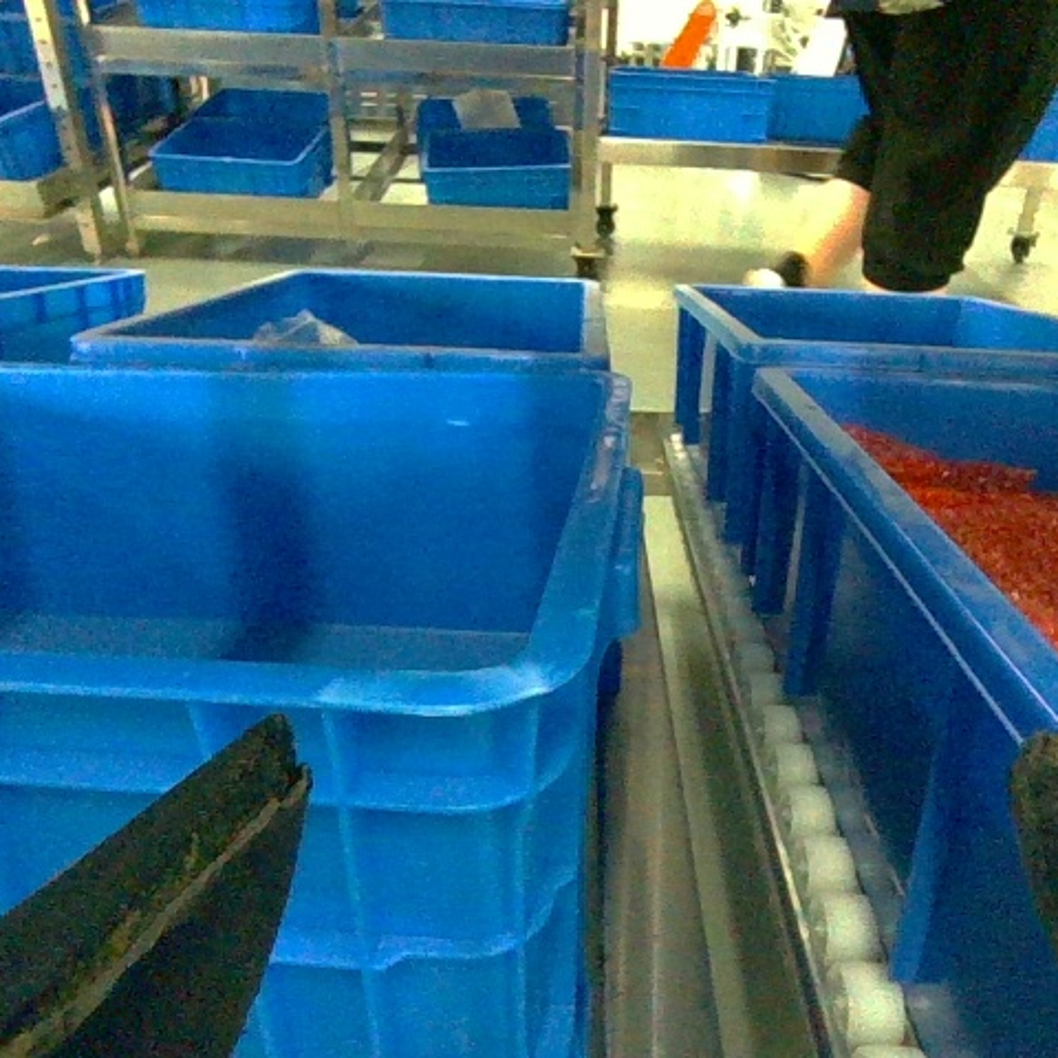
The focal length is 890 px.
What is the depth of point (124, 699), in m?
0.189
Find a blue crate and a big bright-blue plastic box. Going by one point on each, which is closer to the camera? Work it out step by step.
Blue crate: at (433, 314), depth ≈ 98.0 cm
Big bright-blue plastic box: at (918, 673), depth ≈ 31.5 cm
Comparison: 31.5 < 98.0
Answer: big bright-blue plastic box
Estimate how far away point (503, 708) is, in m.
0.186
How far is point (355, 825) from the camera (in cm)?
19.6
